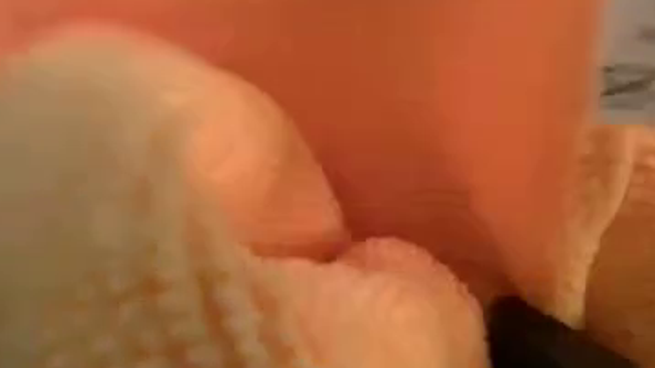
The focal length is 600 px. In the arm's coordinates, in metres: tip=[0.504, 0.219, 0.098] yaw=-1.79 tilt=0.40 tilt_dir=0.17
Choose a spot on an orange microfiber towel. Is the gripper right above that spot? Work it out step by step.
Orange microfiber towel: at (224, 357)
Going straight down, the gripper lands at: (450, 323)
Gap right in the image ≈ -0.021 m
Gap up in the image ≈ 0.005 m (as if seen from straight overhead; perspective puts the point's pixel below the landing spot)
Image right, in the arm's axes = (cos(yaw), sin(yaw)) = (cos(-1.79), sin(-1.79)) = (-0.217, -0.976)
Image up, in the arm's axes = (-sin(yaw), cos(yaw)) = (0.976, -0.217)
Move = gap right × image right + gap up × image up = -0.021 × (-0.217, -0.976) + 0.005 × (0.976, -0.217) = (0.009, 0.019) m
Target = tip + move = (0.504, 0.219) + (0.009, 0.019) = (0.513, 0.238) m
Length of the move = √(0.009² + 0.019²) = 0.021 m
Lined up (within 0.02 m)? 0.021 ≥ 0.02, so no
